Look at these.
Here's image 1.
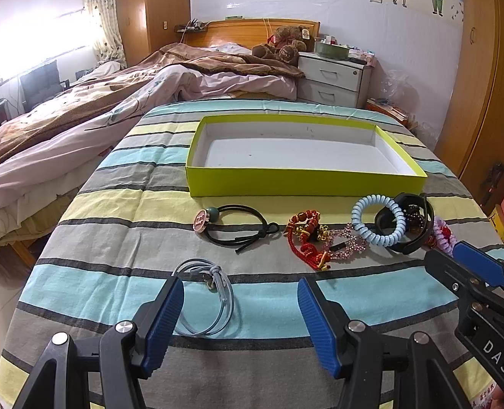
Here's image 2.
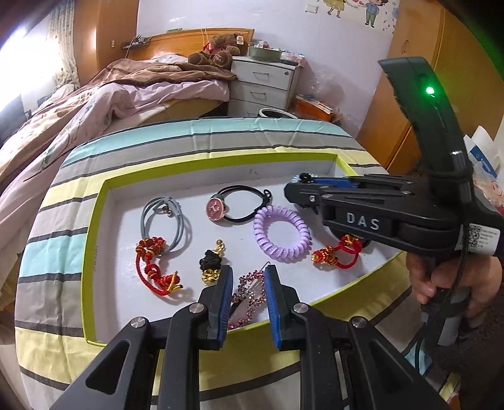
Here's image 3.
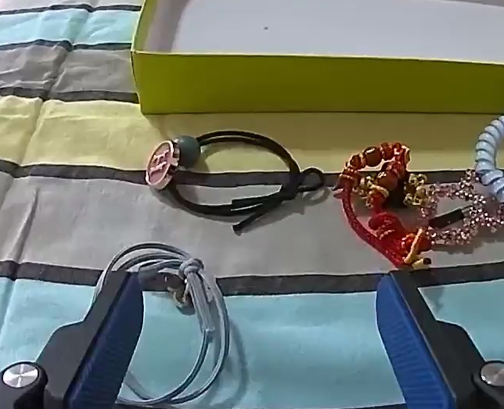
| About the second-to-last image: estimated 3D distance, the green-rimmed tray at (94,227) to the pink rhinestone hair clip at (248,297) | 0.14 metres |
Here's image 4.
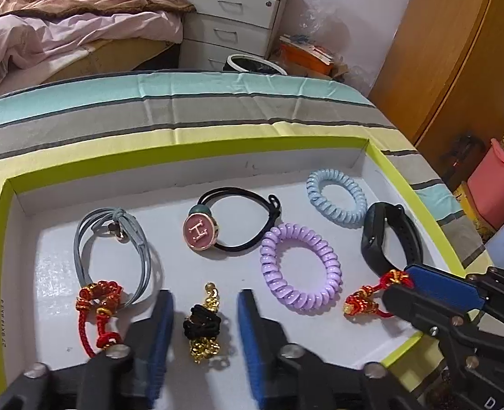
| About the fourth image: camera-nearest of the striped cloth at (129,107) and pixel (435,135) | the striped cloth at (129,107) |
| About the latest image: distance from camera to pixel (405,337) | 0.15 metres |
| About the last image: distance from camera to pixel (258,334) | 0.09 metres |
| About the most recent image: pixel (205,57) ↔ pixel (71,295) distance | 1.27 metres |
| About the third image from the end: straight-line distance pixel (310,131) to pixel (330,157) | 0.14 metres |
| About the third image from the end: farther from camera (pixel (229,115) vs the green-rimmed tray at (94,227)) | pixel (229,115) |
